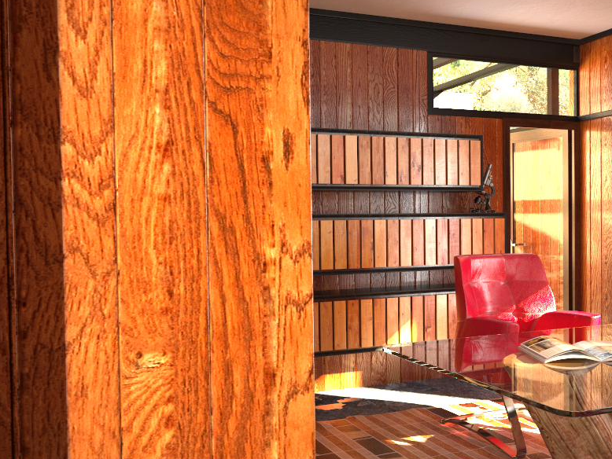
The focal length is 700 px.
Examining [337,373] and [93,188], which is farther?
[337,373]

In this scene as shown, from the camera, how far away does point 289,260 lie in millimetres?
1000

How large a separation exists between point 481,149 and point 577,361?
257 centimetres

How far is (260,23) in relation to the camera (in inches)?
38.7

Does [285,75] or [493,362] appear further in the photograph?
[493,362]

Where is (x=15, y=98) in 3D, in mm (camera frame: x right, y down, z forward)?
(-354, -160, 875)

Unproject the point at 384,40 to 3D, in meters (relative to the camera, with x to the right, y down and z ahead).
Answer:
(0.55, -1.32, 4.88)

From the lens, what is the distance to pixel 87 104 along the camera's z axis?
2.96 feet

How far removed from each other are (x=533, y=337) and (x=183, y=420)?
2.36m

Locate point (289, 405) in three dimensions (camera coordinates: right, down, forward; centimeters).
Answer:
(-2, 25, 100)

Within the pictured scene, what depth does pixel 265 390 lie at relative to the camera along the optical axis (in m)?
0.99

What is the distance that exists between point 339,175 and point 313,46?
94 cm

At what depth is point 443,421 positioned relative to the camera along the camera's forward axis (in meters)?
3.86

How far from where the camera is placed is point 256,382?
38.8 inches

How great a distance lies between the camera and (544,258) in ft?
18.9

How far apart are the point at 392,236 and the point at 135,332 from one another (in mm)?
3712

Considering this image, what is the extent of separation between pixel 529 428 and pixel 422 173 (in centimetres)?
179

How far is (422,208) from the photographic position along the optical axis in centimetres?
499

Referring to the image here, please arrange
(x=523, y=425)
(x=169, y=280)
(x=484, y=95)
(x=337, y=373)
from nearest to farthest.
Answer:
(x=169, y=280) → (x=523, y=425) → (x=337, y=373) → (x=484, y=95)

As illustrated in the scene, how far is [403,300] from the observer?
458 centimetres

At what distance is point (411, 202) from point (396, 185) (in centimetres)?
41

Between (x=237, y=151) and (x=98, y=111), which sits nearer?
(x=98, y=111)

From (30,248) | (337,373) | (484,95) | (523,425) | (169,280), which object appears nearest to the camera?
(30,248)
